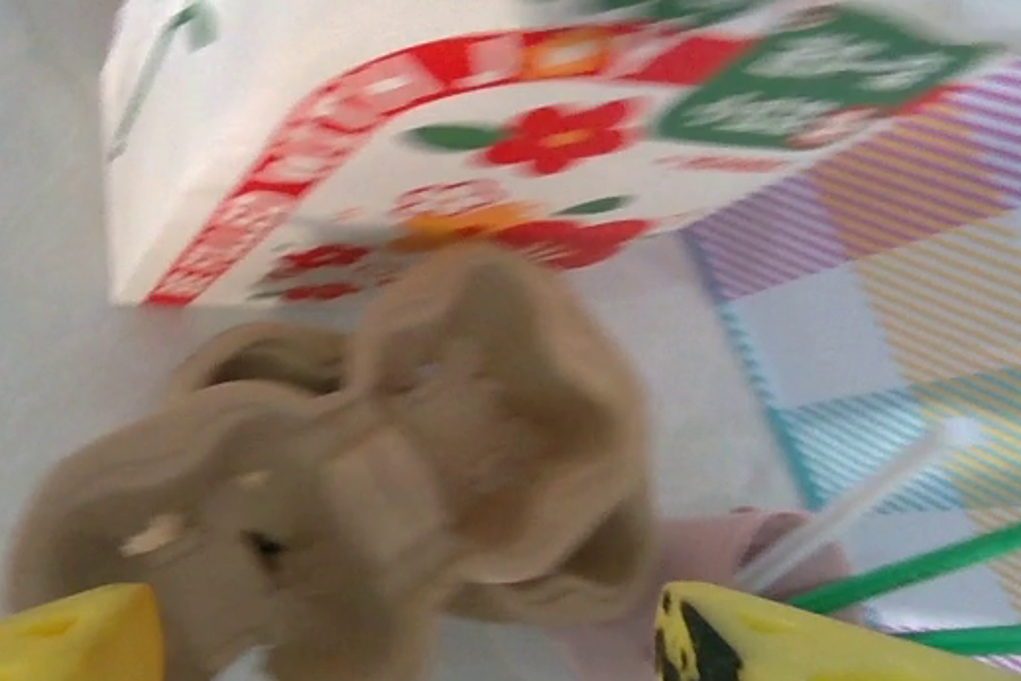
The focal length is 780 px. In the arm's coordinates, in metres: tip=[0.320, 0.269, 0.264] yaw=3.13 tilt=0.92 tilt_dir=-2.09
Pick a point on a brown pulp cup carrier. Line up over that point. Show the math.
Brown pulp cup carrier: at (323, 487)
Going straight down, the gripper lands at: (58, 597)
Error right in the image ~ 0.052 m
Error up in the image ~ 0.032 m
Image right, in the arm's axes = (cos(yaw), sin(yaw)) = (cos(3.13), sin(3.13)) = (-1.000, 0.012)
Image up, in the arm's axes = (-sin(yaw), cos(yaw)) = (-0.012, -1.000)
Move = error right * image right + error up * image up = 0.052 * (-1.000, 0.012) + 0.032 * (-0.012, -1.000) = (-0.052, -0.031) m
Goal = tip + move = (0.320, 0.269) + (-0.052, -0.031) = (0.268, 0.238) m
Length of the move = sqrt((-0.052)**2 + (-0.031)**2) = 0.061 m
Lined up before moving (within 0.02 m)? 0.061 >= 0.02, so no
